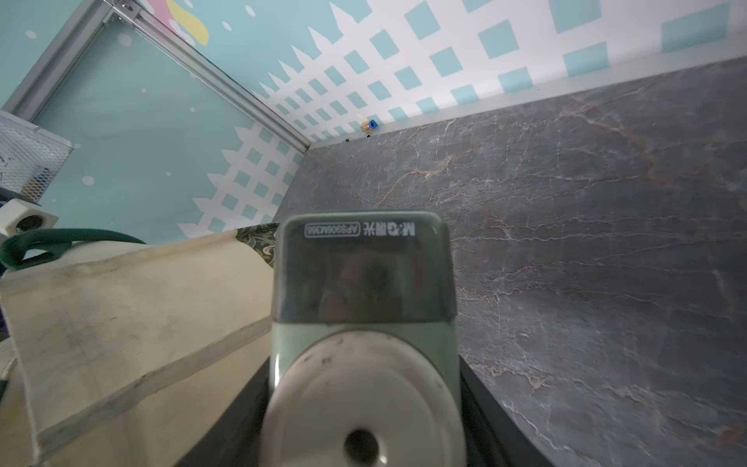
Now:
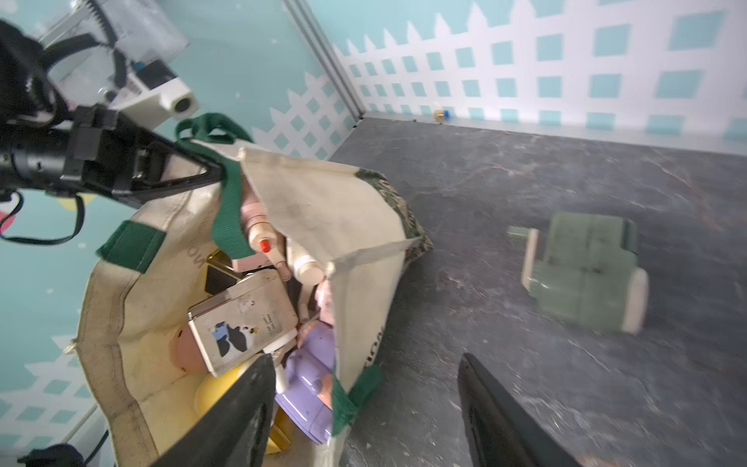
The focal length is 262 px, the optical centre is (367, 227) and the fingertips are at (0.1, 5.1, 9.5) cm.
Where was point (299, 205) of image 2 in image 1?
[94, 325]
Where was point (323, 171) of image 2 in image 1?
[166, 256]
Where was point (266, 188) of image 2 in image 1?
[36, 322]
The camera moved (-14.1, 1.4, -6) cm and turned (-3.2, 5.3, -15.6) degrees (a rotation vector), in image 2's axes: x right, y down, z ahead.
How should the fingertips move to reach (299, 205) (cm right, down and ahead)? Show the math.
Match in image 1: (94, 325)
Lens distortion: small
Without the rotation = (94, 325) rotated by (3.2, -5.3, 15.6) degrees = (25, 231)
Parallax in x = 25 - 299 = -274 px
Pixels from centre = 25 - 367 = -342 px
Depth = (focal length * move right - pixels from centre * move ahead) / parallax = (262 * (-14.1) - (-342) * (-6)) / (-274) = (-3694.2 - 2052) / (-274) = -5746.2 / (-274) = 21.0 cm
Right of the camera ≈ -5.4 cm
Down from the camera ≈ -1.6 cm
Offset = (right, down, depth) - fingertips = (-5.4, -1.6, 21.0) - (0.1, 5.1, 9.5) = (-5.5, -6.7, 11.5) cm
Between the fingers? no
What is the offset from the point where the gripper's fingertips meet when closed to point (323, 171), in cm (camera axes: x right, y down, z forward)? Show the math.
Match in image 1: (166, 256)
Lens distortion: small
Without the rotation = (166, 256) rotated by (3.2, -5.3, 15.6) degrees = (126, 180)
Parallax in x = 126 - 323 = -197 px
Pixels from centre = 126 - 367 = -241 px
Depth = (focal length * move right - pixels from centre * move ahead) / parallax = (262 * (-14.1) - (-241) * (-6)) / (-197) = (-3694.2 - 1446) / (-197) = -5140.2 / (-197) = 26.1 cm
Right of the camera ≈ -4.4 cm
Down from the camera ≈ -5.3 cm
Offset = (right, down, depth) - fingertips = (-4.4, -5.3, 26.1) - (0.1, 5.1, 9.5) = (-4.5, -10.4, 16.6) cm
Between the fingers? no
